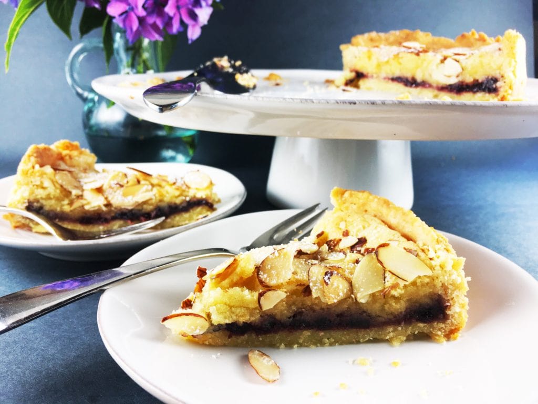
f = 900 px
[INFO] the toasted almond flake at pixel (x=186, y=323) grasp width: 0.3 in
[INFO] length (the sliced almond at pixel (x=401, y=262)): 1.0 in
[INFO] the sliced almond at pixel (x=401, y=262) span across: 0.4 in
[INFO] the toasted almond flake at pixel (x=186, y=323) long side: 0.7 in
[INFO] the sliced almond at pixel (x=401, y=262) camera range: 14.4 in
